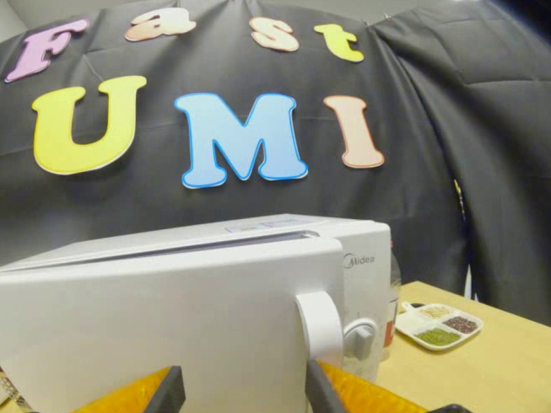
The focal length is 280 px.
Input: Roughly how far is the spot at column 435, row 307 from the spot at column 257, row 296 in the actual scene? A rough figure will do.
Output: Approximately 574 millimeters.
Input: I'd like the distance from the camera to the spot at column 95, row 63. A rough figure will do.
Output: It's about 606 millimeters away.
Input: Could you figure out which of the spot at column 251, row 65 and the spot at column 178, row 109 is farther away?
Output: The spot at column 251, row 65, it's more distant.
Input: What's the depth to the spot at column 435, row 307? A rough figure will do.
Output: Around 518 millimeters.
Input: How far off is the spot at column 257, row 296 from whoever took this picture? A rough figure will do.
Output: 150 millimeters from the camera.
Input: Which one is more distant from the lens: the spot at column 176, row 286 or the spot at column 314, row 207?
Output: Farther: the spot at column 314, row 207
